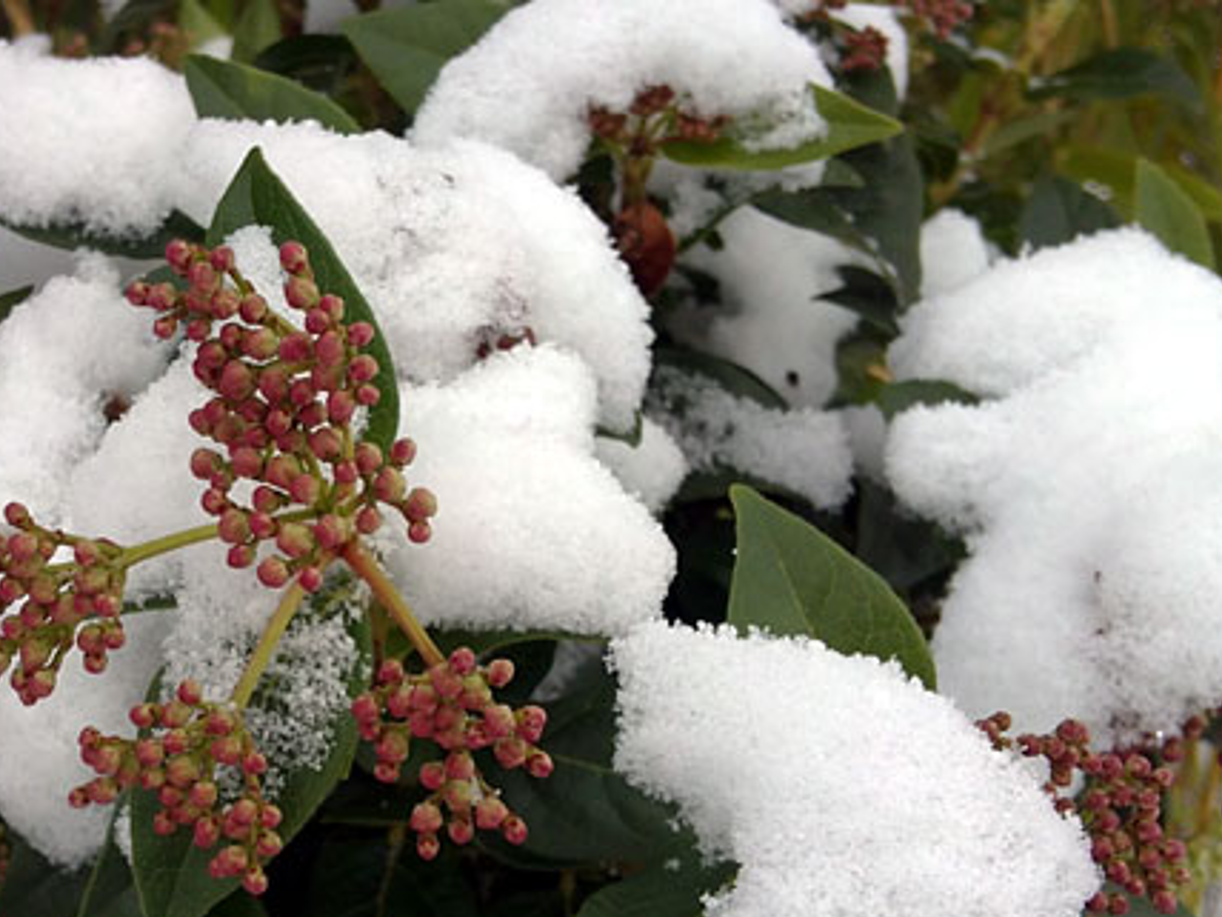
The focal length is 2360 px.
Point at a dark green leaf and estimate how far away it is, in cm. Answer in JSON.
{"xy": [326, 264], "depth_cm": 36.8}
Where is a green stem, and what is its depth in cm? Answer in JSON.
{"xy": [266, 644], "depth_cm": 34.6}
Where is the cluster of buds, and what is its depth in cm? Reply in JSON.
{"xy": [284, 415], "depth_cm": 34.0}
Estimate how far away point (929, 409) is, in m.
0.468
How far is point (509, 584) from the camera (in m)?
0.380
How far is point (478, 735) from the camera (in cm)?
34.1
